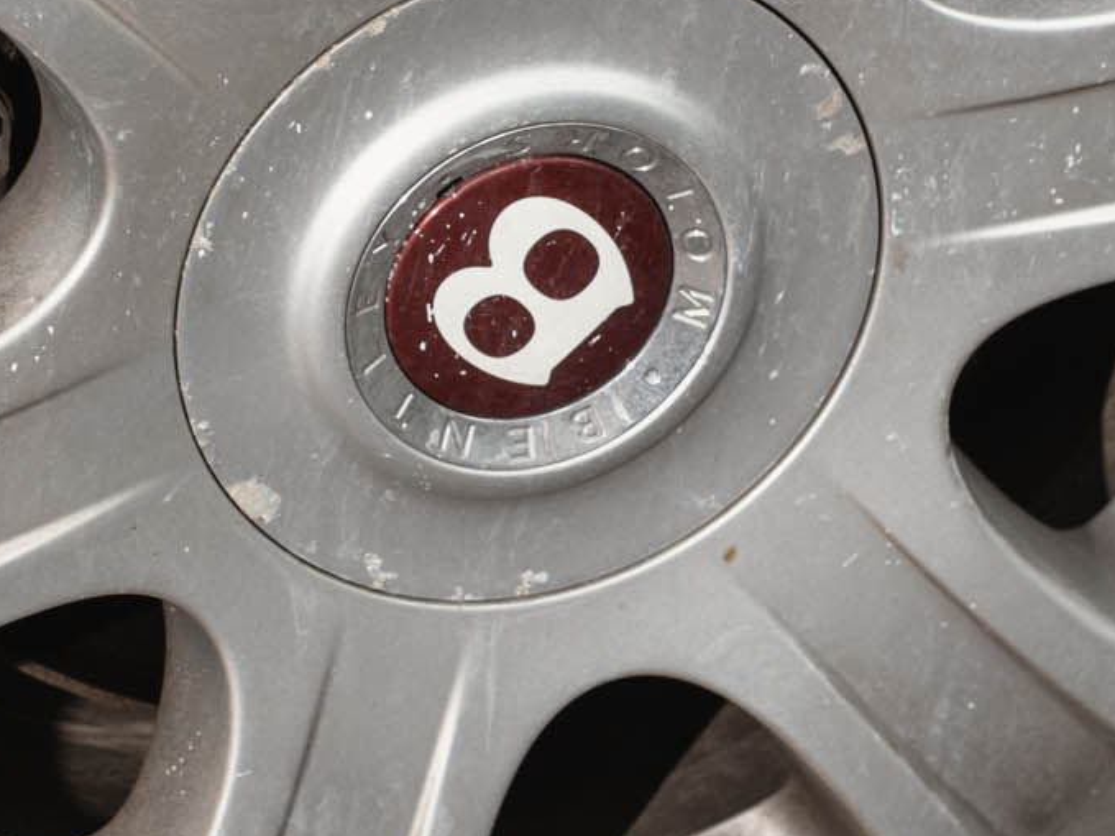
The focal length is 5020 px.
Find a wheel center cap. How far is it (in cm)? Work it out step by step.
Pixel: (527, 278)
Endpoints: (215, 475), (839, 81)
Span in pixels = √((839 - 215)² + (475 - 81)²) = 738 px
Physical span ≈ 17.2 cm
Distance from the camera = focal length × physical span / span in pixels = 5020 × 17.2 / 738 = 117.0 cm
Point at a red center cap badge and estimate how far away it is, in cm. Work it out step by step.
Pixel: (527, 286)
Endpoints: (401, 360), (659, 209)
Span in pixels = √((659 - 401)² + (360 - 209)²) = 299 px
Physical span ≈ 7.0 cm
Distance from the camera = focal length × physical span / span in pixels = 5020 × 7.0 / 299 = 117.5 cm
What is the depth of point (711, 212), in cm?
117.7
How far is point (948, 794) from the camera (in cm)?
123.8
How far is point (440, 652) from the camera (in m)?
1.198
